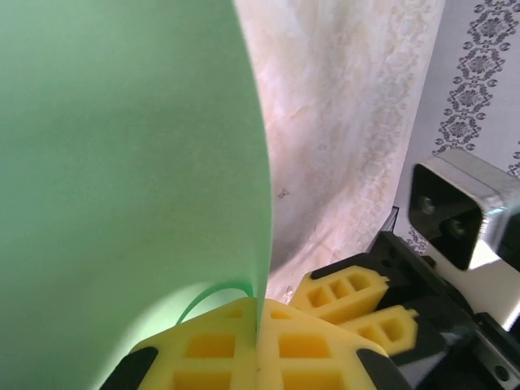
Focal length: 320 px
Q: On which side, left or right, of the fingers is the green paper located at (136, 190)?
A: left
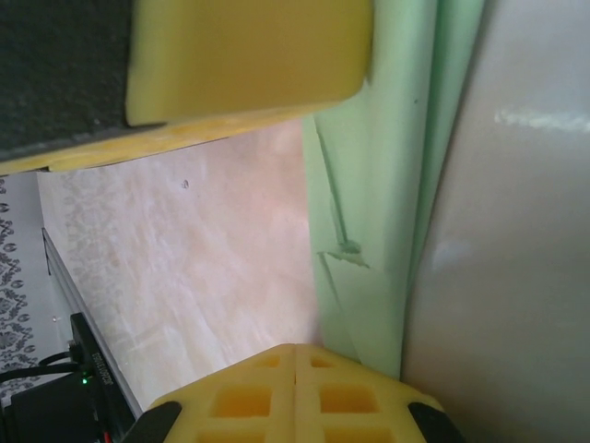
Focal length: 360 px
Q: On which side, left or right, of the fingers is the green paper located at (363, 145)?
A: right
